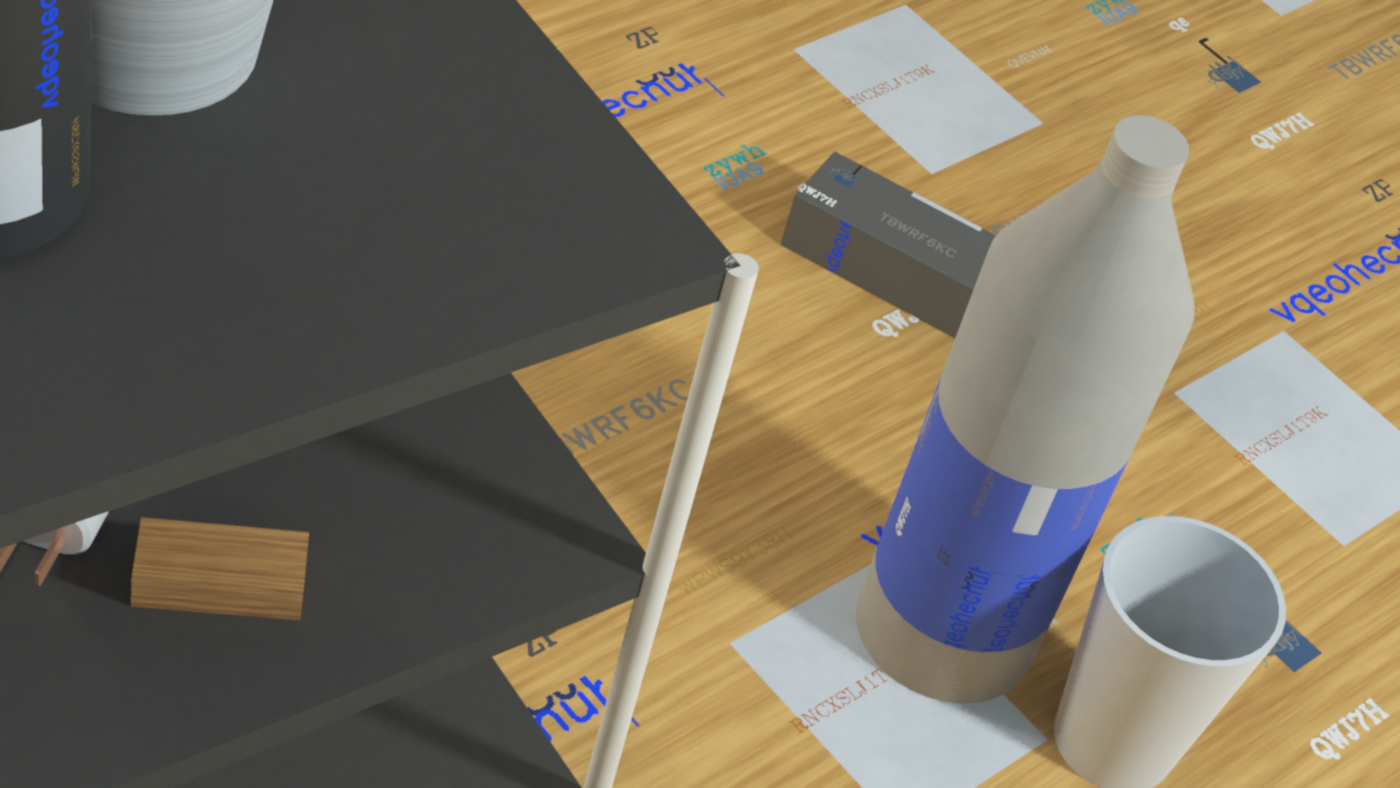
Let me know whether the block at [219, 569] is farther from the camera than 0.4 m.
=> yes
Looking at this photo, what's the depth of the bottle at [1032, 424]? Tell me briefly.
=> About 1.002 m from the camera.
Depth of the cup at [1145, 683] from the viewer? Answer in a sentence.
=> It's about 1.051 m away.
